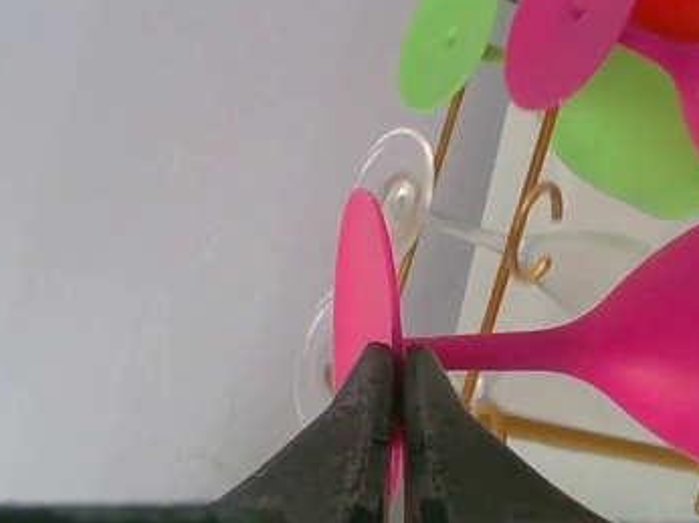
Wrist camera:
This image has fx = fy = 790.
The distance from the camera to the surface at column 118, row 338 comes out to 77.4 centimetres.
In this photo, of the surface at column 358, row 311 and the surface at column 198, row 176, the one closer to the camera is the surface at column 358, row 311.
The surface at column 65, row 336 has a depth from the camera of 75.3 centimetres.
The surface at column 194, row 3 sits 78.6 centimetres from the camera.
